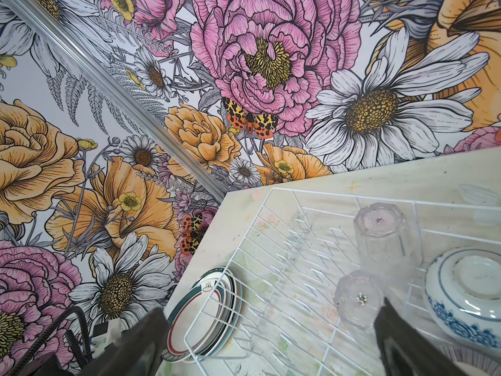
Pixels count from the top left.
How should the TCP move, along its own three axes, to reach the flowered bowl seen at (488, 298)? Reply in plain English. It's 224 mm to the right, 95 mm down and 86 mm forward.
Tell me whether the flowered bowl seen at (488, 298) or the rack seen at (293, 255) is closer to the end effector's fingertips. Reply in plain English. The answer is the flowered bowl.
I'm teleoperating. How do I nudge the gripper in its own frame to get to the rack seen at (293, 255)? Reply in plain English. In the end effector's own frame, reaching the rack seen at (293, 255) takes a move of 60 mm to the right, 247 mm down and 323 mm forward.
